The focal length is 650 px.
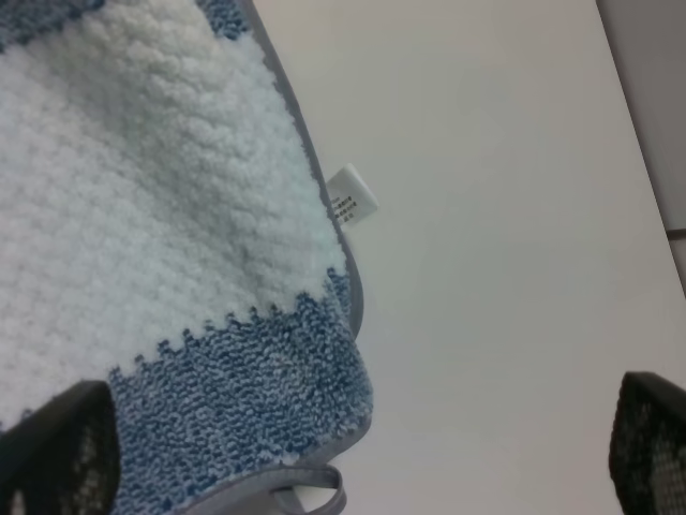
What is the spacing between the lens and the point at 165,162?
0.199m

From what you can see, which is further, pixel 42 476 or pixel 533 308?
pixel 533 308

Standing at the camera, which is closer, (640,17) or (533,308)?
(533,308)

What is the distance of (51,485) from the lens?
0.088 metres

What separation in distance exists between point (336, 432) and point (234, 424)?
32mm

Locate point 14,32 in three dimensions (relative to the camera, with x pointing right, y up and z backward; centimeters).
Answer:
(-9.4, 6.4, -18.7)

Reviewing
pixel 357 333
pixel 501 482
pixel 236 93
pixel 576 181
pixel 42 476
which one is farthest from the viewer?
pixel 576 181

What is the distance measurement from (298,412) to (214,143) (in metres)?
0.086

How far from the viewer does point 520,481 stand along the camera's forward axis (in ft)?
0.997

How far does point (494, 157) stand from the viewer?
306 millimetres

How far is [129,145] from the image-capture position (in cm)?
19.7

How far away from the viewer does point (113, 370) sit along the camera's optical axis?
0.629 feet

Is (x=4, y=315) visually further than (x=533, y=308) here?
No

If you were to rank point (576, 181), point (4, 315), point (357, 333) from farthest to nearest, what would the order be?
point (576, 181)
point (357, 333)
point (4, 315)

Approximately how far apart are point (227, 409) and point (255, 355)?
1.8 cm

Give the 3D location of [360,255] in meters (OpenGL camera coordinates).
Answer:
(0.006, 0.001, -0.265)

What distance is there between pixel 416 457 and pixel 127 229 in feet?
0.503

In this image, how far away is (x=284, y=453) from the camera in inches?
7.89

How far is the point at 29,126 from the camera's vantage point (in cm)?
18.6

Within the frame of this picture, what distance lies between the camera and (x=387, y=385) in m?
0.268

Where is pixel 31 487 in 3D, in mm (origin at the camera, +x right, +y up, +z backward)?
(-40, -29, -84)

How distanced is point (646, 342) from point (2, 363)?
0.313m

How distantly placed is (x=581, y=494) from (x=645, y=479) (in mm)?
248
